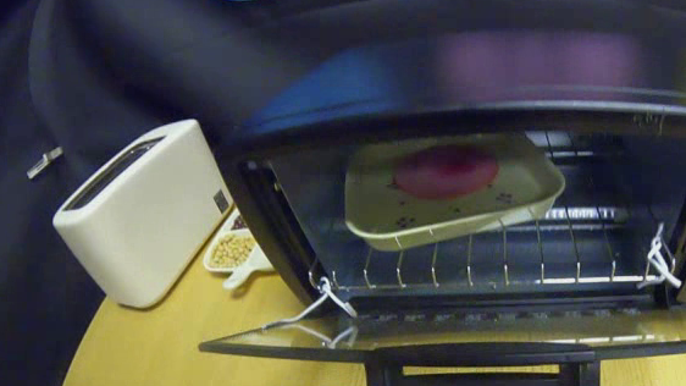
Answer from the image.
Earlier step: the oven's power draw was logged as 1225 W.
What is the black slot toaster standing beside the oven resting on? The slot toaster is white, not black; it rests on a yellowish wooden table
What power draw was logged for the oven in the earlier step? 1225 W
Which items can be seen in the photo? Toaster oven, white toaster, pale dish, reddish-pink object, divided dish of beans, table, dark cloth
So how far is the pale tray near <452, 187> from the spot at pixel <353, 208> in centimetres? Digits only. 8
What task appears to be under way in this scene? Placing or removing a dish in a toaster oven
